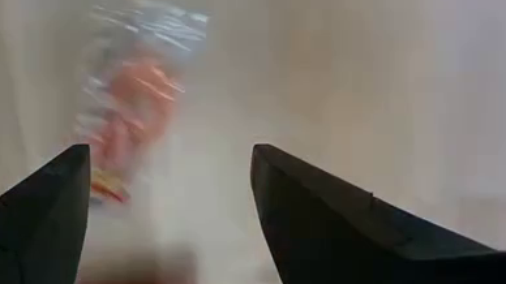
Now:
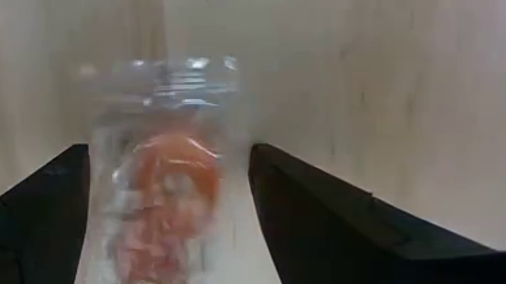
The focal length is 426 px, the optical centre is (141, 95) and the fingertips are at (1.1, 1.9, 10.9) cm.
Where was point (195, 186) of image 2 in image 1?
[154, 104]
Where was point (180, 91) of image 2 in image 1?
[157, 30]
